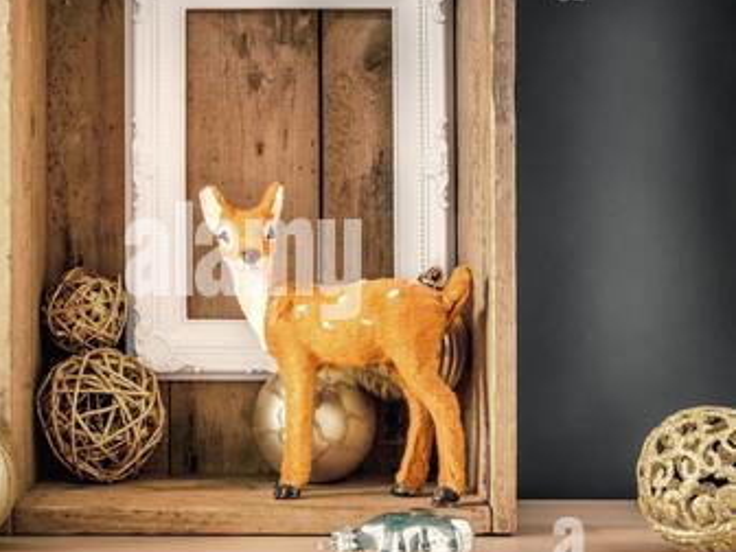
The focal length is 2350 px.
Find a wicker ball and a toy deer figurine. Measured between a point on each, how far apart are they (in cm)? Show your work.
Wicker ball: at (101, 415), depth ≈ 136.7 cm
Toy deer figurine: at (347, 345), depth ≈ 132.1 cm
Gap across the image ≈ 14.7 cm
Depth gap = 136.7 - 132.1 = 4.6 cm
Distance = sqrt(gap across the image^2 + depth gap^2) = sqrt(14.7^2 + 4.6^2) = 15.4 cm
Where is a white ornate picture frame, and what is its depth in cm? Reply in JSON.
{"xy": [167, 123], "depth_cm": 142.1}
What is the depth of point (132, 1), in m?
1.420
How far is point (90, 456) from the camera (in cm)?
135.3
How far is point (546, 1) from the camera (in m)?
1.433
